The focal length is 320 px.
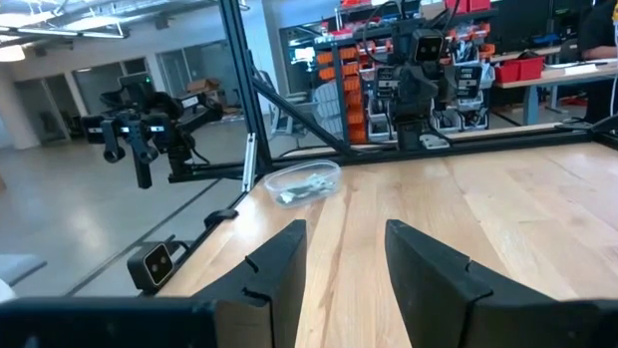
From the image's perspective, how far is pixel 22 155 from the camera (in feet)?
16.577

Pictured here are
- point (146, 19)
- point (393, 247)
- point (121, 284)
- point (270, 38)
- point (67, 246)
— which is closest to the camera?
point (393, 247)

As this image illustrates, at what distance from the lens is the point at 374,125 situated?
228.3 cm

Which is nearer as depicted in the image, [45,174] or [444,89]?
[444,89]

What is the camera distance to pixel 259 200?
0.650 metres

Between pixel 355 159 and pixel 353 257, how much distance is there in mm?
373

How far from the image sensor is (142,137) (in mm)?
705

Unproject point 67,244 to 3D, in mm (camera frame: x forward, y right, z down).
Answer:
(2547, -1918, 562)

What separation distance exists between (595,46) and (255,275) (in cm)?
299.1

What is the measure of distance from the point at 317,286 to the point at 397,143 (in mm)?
477

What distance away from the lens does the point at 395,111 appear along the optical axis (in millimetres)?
705

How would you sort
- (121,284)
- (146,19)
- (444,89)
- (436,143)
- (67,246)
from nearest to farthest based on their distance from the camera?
(444,89)
(436,143)
(121,284)
(67,246)
(146,19)

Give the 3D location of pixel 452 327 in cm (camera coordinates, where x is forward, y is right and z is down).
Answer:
(6.3, 2.9, 3.1)

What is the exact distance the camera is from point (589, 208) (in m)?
0.419

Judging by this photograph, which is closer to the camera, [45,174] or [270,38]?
[270,38]

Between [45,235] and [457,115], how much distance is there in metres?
3.452

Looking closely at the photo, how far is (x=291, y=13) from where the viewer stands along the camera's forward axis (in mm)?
4005

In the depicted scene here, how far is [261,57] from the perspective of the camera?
13.426 ft

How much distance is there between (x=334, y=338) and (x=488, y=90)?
2134mm

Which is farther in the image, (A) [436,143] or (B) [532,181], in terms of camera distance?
(A) [436,143]

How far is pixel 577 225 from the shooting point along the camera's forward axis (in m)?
0.389

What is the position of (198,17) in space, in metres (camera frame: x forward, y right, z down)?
(4.692, -1.603, -2.277)

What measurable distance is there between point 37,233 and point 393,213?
11.502ft
